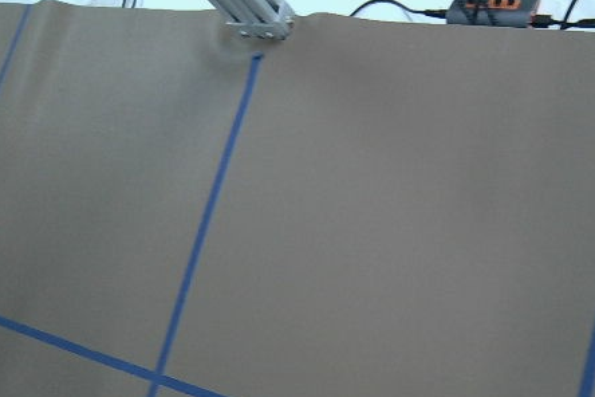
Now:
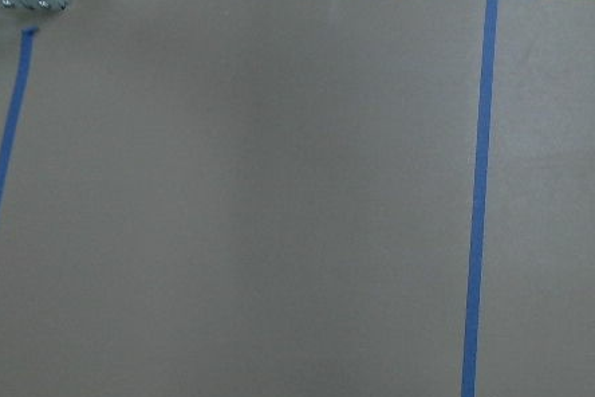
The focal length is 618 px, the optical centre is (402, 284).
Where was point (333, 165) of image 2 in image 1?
[481, 196]
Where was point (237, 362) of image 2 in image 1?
[369, 362]
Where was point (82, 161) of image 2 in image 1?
[278, 170]
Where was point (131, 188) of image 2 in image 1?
[311, 197]
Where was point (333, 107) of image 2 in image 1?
[491, 141]
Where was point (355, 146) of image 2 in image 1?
[506, 180]
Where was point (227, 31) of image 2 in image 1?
[410, 64]
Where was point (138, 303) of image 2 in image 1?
[300, 296]
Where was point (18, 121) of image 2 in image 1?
[237, 132]
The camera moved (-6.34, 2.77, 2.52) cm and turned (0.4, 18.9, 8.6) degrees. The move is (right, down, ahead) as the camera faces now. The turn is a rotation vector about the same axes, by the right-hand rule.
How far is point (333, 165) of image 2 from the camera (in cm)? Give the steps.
In image 1: (481, 196)
Lens distortion: small
Corrected for the turn = (481, 196) rotated by (-0.4, -18.9, -8.6) degrees = (262, 204)
Parallax in x = 262 − 333 = -71 px
Pixels from centre = 262 − 402 = -140 px
Depth = (focal length × move right − pixels from centre × move ahead) ÷ parallax = (618 × (-6.34) − (-140) × 2.52) ÷ (-71) = (-3918.12 − (-352.8)) ÷ (-71) = -3565.32 ÷ (-71) = 50.2 cm
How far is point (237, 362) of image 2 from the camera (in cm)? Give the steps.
In image 1: (369, 362)
Lens distortion: small
Corrected for the turn = (369, 362) rotated by (-0.4, -18.9, -8.6) degrees = (167, 393)
Parallax in x = 167 − 237 = -70 px
Pixels from centre = 167 − 402 = -235 px
Depth = (focal length × move right − pixels from centre × move ahead) ÷ parallax = (618 × (-6.34) − (-235) × 2.52) ÷ (-70) = (-3918.12 − (-592.2)) ÷ (-70) = -3325.92 ÷ (-70) = 47.5 cm
